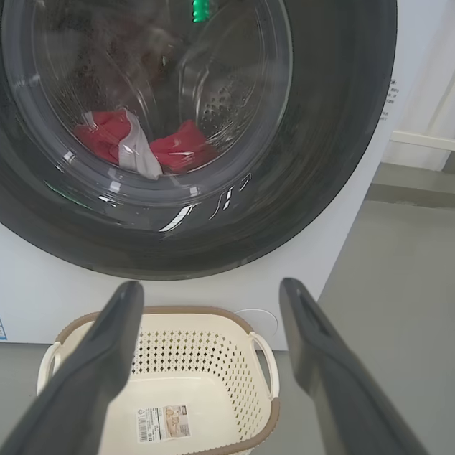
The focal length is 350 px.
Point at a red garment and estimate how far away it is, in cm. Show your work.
Pixel: (183, 152)
Edges: (160, 164), (204, 137)
Apparent size = √((204 − 160)² + (164 − 137)²) = 52 px
Physical size ≈ 7.2 cm
Distance = focal length × physical size ÷ apparent size = 350 × 7.2 ÷ 52 = 48.5 cm
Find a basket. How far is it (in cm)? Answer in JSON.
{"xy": [192, 414], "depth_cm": 54.6}
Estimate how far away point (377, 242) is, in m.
1.017
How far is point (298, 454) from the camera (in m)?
0.521
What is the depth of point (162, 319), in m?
0.551
